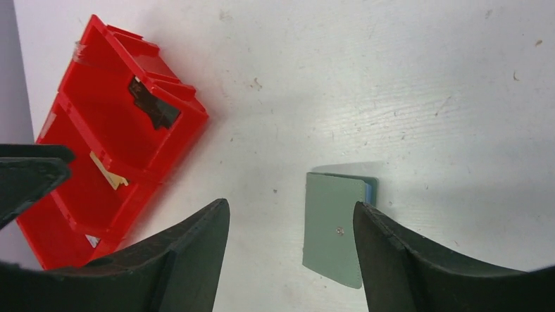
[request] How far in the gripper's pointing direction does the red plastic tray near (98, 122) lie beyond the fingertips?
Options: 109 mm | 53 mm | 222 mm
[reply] 222 mm
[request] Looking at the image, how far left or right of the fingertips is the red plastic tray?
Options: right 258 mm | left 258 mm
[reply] left 258 mm
